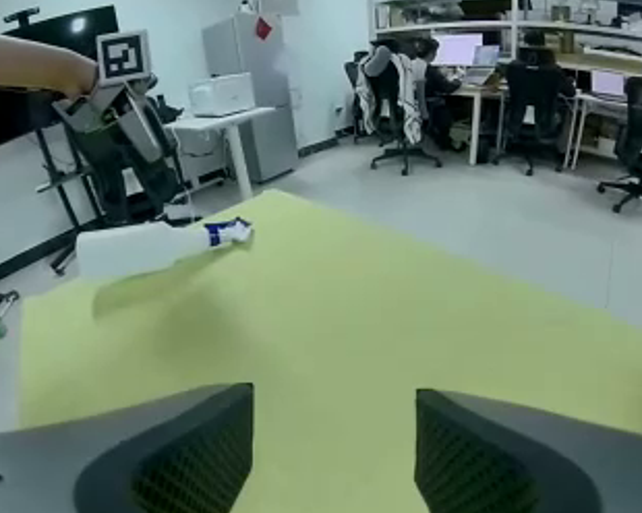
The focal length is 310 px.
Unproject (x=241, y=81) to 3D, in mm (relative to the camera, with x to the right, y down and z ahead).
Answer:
(-549, -1175, 1909)

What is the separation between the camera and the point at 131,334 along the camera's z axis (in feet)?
1.27

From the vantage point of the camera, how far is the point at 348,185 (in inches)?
103.23

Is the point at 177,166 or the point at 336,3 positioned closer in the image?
the point at 177,166

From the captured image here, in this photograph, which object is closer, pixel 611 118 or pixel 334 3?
pixel 611 118

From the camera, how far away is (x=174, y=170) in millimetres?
2023

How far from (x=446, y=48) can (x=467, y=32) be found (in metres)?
0.60

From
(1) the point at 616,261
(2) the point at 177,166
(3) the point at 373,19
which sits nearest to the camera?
(1) the point at 616,261

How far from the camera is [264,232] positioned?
58.1cm

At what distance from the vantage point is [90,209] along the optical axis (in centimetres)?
231.5

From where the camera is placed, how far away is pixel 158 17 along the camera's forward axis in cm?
205.6

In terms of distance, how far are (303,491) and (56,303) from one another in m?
0.51

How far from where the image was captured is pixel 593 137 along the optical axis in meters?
2.50

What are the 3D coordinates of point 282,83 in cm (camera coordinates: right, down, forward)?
(-35.8, -156.0, 259.0)

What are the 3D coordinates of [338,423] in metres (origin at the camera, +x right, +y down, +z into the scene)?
(0.015, 0.151, 0.267)

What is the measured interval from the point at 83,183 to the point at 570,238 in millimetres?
3489

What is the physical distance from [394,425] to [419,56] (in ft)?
9.88

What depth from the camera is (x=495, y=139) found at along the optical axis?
9.788ft

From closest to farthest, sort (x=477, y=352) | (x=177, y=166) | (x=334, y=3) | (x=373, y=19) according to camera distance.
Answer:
(x=477, y=352) < (x=177, y=166) < (x=334, y=3) < (x=373, y=19)

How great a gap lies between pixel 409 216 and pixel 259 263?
1755 mm

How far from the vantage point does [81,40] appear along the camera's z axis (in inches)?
60.71

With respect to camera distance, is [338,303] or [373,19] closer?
[338,303]

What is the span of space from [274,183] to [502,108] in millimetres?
2436
